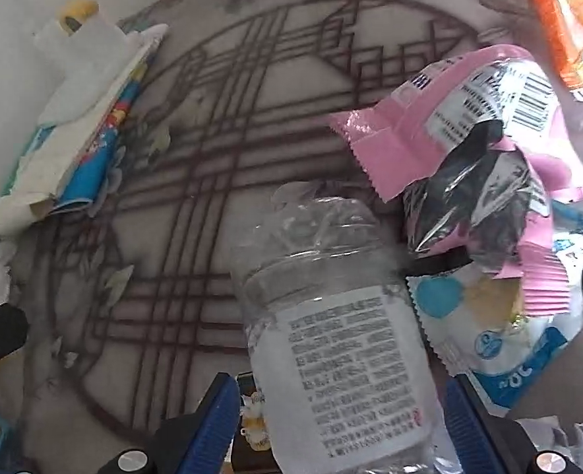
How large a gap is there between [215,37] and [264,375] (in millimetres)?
423

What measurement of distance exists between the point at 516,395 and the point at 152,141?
1.178 ft

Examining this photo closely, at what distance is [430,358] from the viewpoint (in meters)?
0.17

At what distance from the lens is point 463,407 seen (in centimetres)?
9.0

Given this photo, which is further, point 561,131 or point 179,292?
point 179,292

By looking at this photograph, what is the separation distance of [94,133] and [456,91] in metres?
0.38

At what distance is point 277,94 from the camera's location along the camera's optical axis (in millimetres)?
315

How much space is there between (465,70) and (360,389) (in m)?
0.13

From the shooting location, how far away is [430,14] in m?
0.29

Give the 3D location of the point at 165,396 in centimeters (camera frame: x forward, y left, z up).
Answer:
(22.7, 7.9, -9.5)

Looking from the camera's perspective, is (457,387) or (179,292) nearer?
(457,387)

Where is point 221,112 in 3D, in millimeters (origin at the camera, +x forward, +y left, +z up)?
(336, 61, 107)

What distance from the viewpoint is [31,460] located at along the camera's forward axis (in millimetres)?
262

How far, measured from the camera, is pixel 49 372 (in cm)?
29.4

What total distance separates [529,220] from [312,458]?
0.10 meters

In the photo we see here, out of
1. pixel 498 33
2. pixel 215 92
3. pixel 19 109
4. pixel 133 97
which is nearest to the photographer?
pixel 498 33

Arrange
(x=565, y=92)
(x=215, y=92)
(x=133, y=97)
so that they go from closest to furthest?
(x=565, y=92) → (x=215, y=92) → (x=133, y=97)

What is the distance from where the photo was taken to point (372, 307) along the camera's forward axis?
0.12 metres

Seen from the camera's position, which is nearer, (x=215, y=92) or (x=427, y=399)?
(x=427, y=399)

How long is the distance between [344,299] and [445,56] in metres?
0.23

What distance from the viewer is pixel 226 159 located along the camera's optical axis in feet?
0.99

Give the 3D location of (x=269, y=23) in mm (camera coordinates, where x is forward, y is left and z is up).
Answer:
(389, 29, 227)

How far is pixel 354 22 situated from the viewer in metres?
0.33
